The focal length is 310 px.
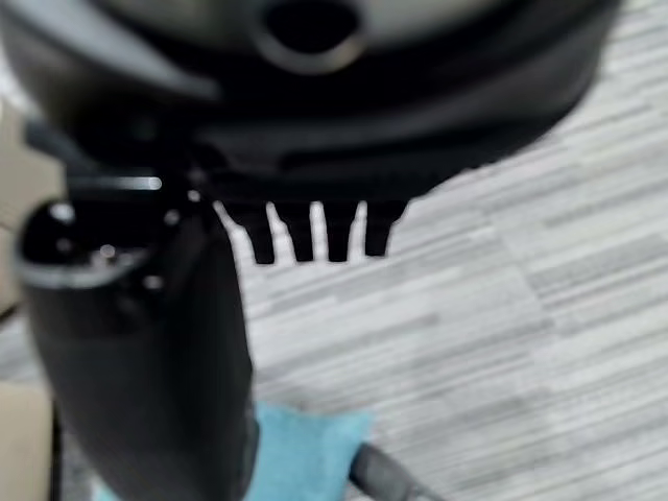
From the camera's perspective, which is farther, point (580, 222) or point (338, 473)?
point (580, 222)

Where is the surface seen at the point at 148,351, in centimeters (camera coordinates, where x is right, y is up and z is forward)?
(-4.2, -2.0, 7.2)

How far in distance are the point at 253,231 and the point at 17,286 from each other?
0.070m

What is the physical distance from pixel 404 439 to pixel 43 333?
60.7 cm

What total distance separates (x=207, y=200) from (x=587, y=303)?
2.364 ft

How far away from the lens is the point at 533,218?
2.185 ft

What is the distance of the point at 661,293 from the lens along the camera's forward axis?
564 mm

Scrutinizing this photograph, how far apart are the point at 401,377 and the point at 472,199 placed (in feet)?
1.382

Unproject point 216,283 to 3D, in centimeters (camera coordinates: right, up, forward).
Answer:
(-3.2, -0.6, 8.7)

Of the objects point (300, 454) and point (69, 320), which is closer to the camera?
point (69, 320)

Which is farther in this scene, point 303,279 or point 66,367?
point 303,279

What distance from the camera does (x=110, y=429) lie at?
7.8 cm

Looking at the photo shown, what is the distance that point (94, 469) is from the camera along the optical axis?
3.39 inches

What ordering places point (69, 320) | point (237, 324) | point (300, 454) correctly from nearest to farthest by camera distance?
point (69, 320), point (237, 324), point (300, 454)

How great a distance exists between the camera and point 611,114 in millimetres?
723

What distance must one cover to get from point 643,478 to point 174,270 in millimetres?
734

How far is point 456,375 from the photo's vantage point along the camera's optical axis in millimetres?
582

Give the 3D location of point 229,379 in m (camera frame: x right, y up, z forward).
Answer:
(-0.032, -0.036, 0.097)

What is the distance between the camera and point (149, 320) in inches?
2.73

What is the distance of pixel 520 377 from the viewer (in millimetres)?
560

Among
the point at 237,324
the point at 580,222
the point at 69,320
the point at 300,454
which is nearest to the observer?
the point at 69,320

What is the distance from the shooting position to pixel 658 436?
1.596 feet

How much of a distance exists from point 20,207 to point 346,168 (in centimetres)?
92.1
